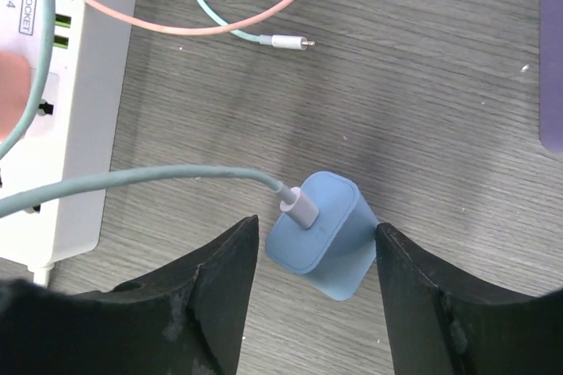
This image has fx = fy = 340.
Question: Vertically in the image, from the white power strip to the pink charger: up or down? Answer in JSON.
Answer: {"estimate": "up"}

Question: Gripper fingertips to the plug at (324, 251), straight line: at most 0.042 m? Answer in JSON.
Answer: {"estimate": true}

Question: Need to move the gripper away from the white power strip — which way sideways should it go? Answer in JSON.
Answer: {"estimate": "right"}

Question: Toward which side of the photo does the pink charger have to be moved to sit in line with the gripper? Answer in JSON.
Answer: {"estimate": "right"}

